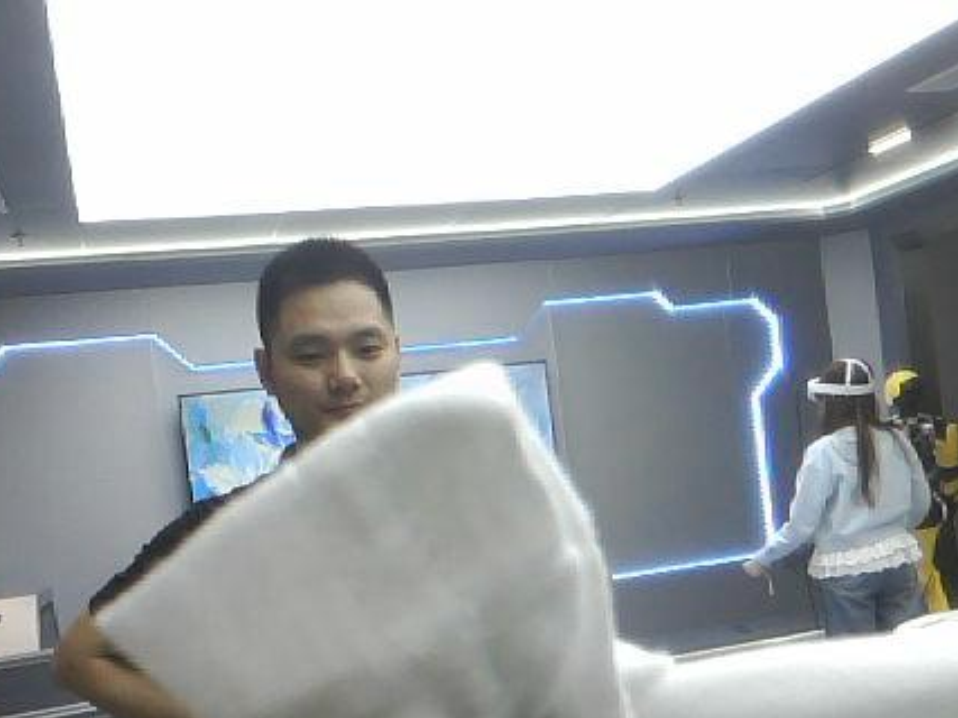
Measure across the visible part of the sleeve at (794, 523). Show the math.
Real size ≈ 37.3 cm
Opposite edges: (776, 560), (827, 460)
Size in pixels = √((827 - 776)² + (560 - 460)²) = 112 px
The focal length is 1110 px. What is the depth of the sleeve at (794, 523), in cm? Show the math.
Distance = focal length · real size / size in pixels = 1110 · 37.3 / 112 = 369.7 cm
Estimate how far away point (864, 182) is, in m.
5.730
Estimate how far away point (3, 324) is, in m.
5.662
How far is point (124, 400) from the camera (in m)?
5.723
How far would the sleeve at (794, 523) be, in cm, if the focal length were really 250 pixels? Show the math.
Distance = focal length · real size / size in pixels = 250 · 37.3 / 112 = 83.3 cm
